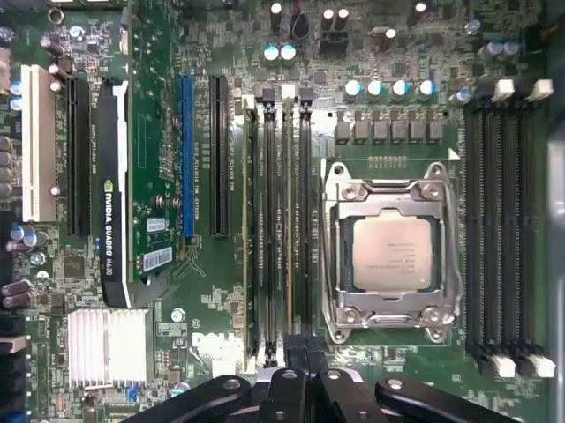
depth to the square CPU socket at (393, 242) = 19.3cm
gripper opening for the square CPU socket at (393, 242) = 4.5cm
